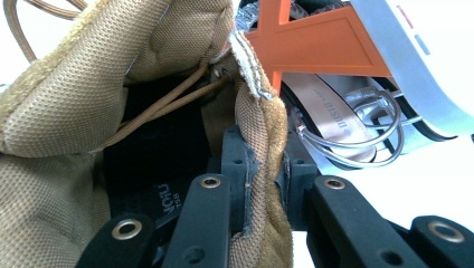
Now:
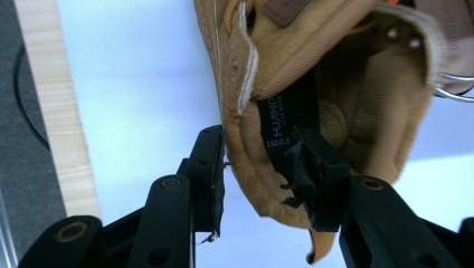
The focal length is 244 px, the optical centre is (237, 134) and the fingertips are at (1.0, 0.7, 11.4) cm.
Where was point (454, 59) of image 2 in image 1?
[348, 134]
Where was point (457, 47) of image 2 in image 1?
[345, 124]
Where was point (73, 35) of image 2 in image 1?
out of view
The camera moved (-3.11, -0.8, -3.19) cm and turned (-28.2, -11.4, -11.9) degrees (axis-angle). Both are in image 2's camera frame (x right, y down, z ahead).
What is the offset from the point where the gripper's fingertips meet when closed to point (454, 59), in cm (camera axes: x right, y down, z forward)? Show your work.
Match in image 1: (348, 134)
Lens distortion: small
With the camera's turn undone = (348, 134) rotated by (28.2, 11.4, 11.9) degrees = (443, 32)
Disparity in y = 32 - 59 = -27 px
Pixels from centre = 32 - 134 = -102 px
Depth = (focal length * move down - pixels from centre * move ahead) / disparity = (244 * (-0.8) - (-102) * (-3.19)) / (-27) = (-195.2 - 325.38) / (-27) = -520.58 / (-27) = 19.3 cm
Right of the camera ≈ 17.4 cm
Down from the camera ≈ -6.0 cm
Offset = (right, down, depth) - fingertips = (17.4, -6.0, 19.3) - (1.0, 0.7, 11.4) = (16.4, -6.7, 7.9) cm
Between the fingers? no
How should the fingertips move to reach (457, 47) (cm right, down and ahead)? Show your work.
Match in image 1: (345, 124)
Lens distortion: small
With the camera's turn undone = (345, 124) rotated by (28.2, 11.4, 11.9) degrees = (446, 18)
Disparity in y = 18 - 47 = -29 px
Pixels from centre = 18 - 134 = -116 px
Depth = (focal length * move down - pixels from centre * move ahead) / disparity = (244 * (-0.8) - (-116) * (-3.19)) / (-29) = (-195.2 - 370.04) / (-29) = -565.24 / (-29) = 19.5 cm
Right of the camera ≈ 17.8 cm
Down from the camera ≈ -7.0 cm
Offset = (right, down, depth) - fingertips = (17.8, -7.0, 19.5) - (1.0, 0.7, 11.4) = (16.8, -7.7, 8.1) cm
Between the fingers? no
